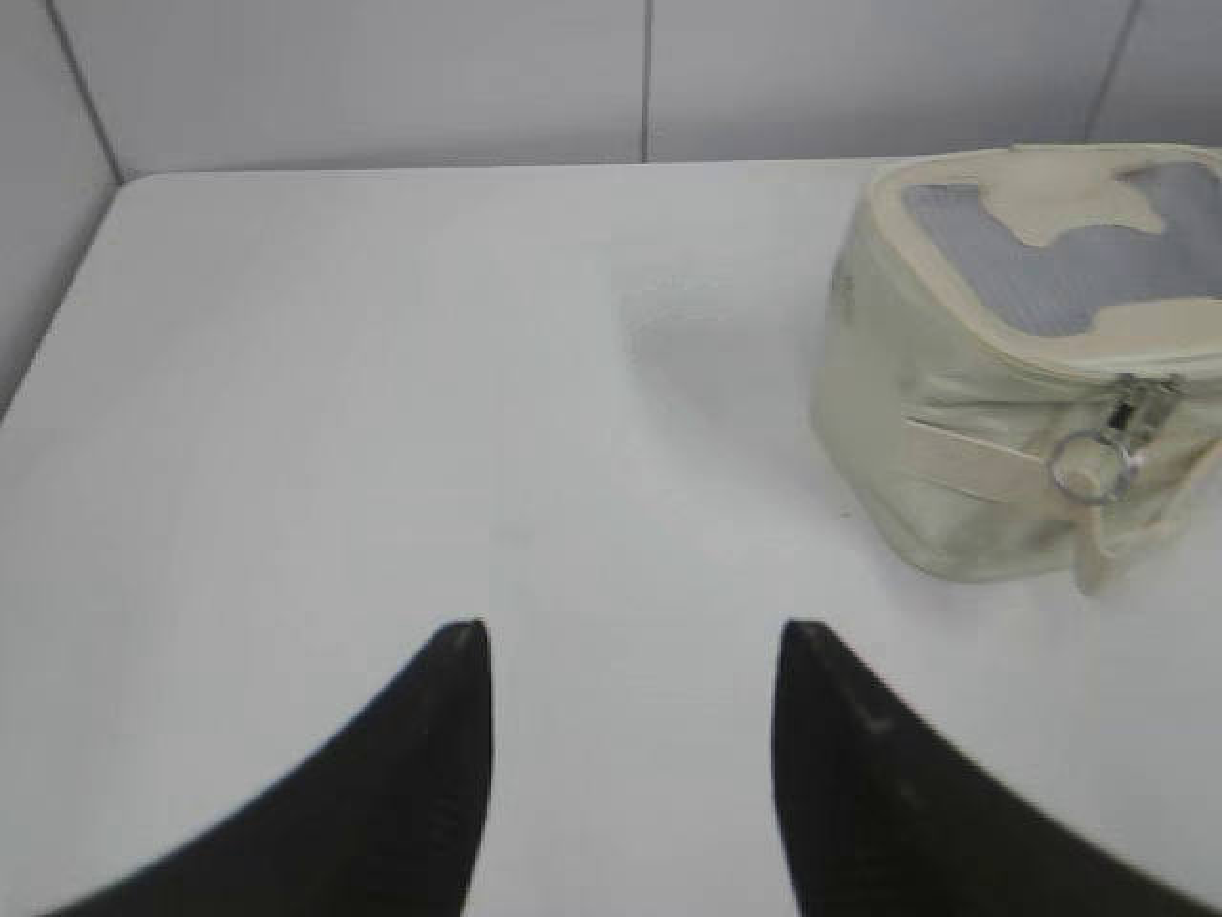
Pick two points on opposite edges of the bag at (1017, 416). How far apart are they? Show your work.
Actual span ≈ 16.7 cm
Edge pixels: (1017, 148), (1017, 574)
Apparent span = 574 − 148 = 426 px
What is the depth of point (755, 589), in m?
0.383
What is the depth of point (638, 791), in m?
0.322
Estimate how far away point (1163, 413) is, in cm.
29.5
